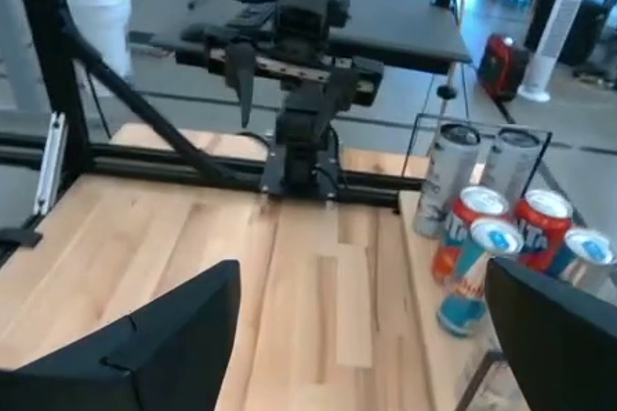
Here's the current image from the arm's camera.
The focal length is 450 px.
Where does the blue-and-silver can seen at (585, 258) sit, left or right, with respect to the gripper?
Right.
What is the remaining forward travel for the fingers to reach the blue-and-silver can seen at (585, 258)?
28.8 cm.
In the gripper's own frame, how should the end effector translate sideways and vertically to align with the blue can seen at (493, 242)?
Right: 15.1 cm, then down: 13.7 cm.
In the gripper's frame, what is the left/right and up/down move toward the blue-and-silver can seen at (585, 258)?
Right: 24.1 cm, then down: 15.2 cm.
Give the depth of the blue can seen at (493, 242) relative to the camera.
43.2 cm.
